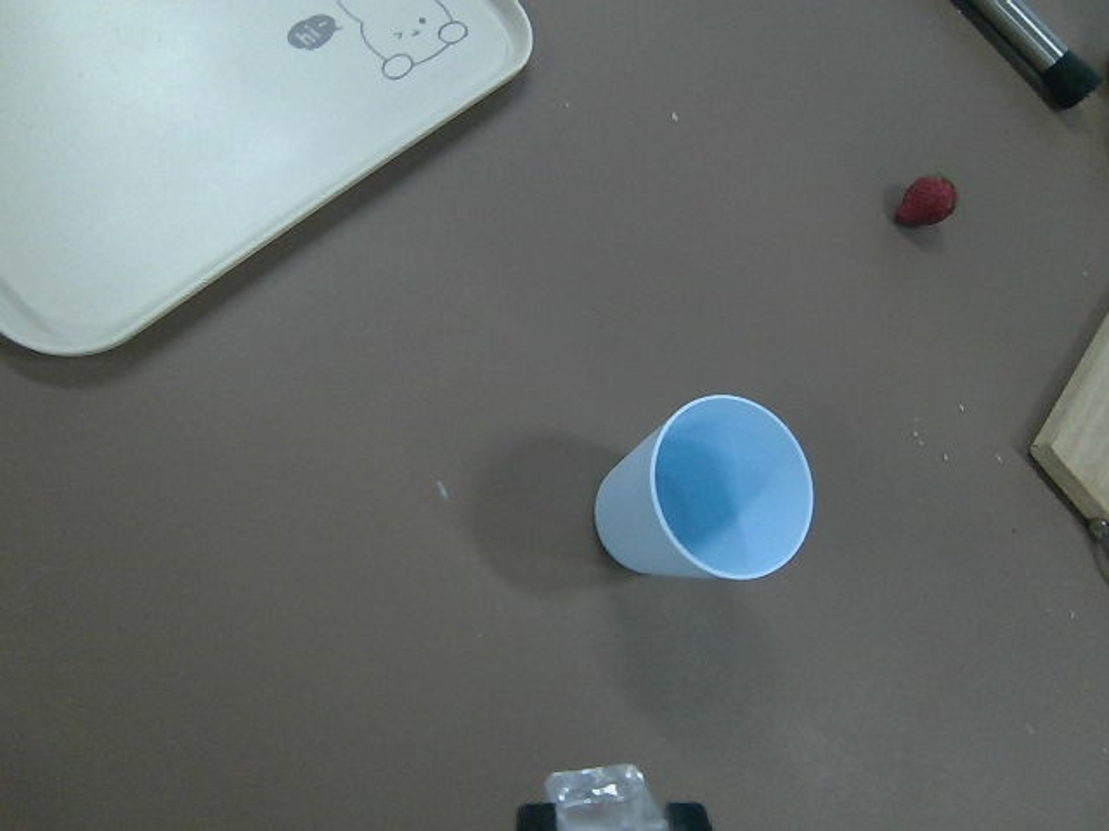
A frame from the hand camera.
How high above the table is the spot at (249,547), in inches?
0.0 inches.
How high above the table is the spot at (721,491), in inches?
1.3 inches.
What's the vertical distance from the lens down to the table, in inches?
14.2 inches.
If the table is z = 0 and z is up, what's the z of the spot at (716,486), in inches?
1.2 inches.
